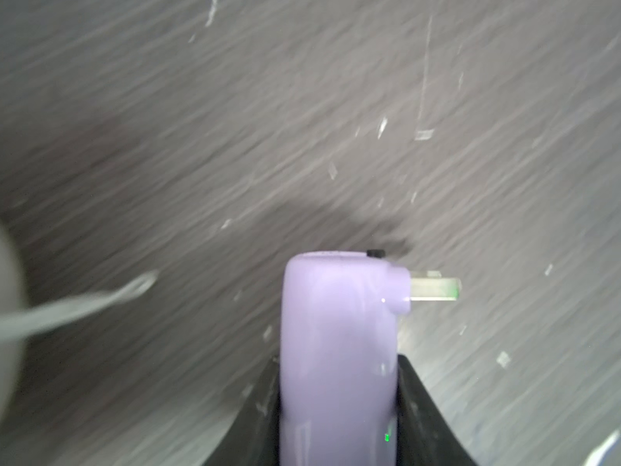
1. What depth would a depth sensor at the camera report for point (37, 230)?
about 9.4 centimeters
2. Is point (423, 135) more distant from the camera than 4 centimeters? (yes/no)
yes
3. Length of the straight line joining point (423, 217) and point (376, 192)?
about 2.2 centimeters
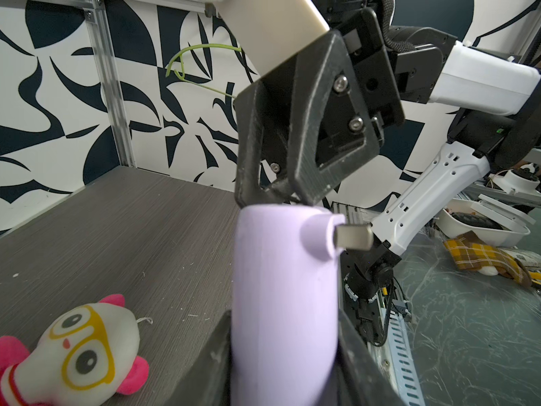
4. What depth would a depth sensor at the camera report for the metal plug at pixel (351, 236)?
about 6.5 centimeters
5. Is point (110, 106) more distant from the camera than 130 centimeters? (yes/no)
no
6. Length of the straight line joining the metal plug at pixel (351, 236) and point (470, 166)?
about 39.4 centimeters
